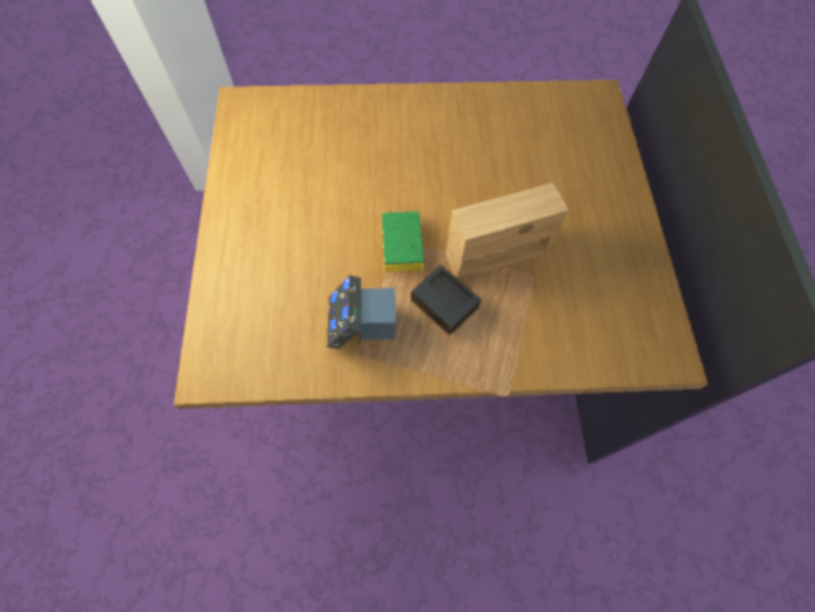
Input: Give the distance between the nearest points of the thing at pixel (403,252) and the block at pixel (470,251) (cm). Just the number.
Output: 4.6
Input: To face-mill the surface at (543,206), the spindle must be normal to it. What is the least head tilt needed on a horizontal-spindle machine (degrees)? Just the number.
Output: 90
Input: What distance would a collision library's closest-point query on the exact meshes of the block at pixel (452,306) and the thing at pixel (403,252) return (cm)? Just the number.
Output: 2.9
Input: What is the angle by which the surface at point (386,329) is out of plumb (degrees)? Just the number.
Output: 2
